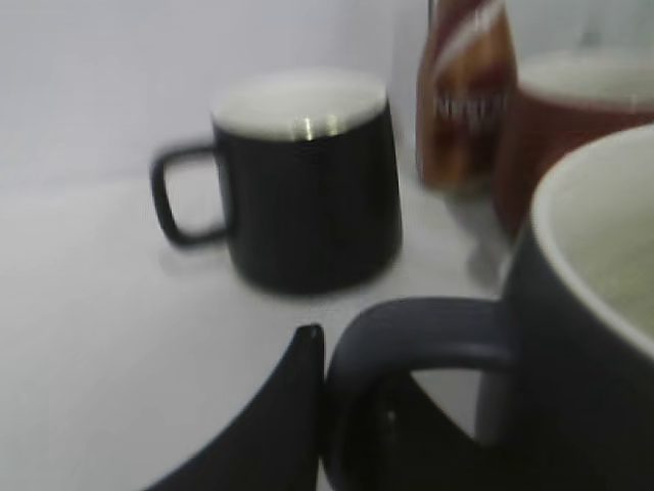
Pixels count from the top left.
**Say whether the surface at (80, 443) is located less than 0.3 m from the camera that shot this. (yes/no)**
Yes

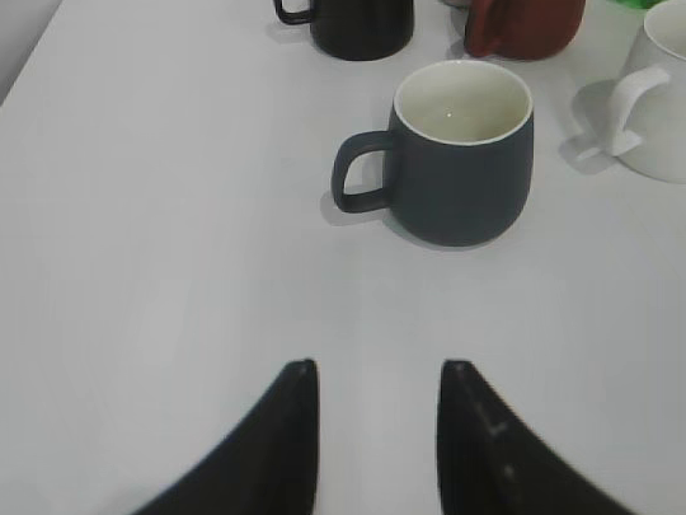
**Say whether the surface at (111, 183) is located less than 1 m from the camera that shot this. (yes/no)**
Yes

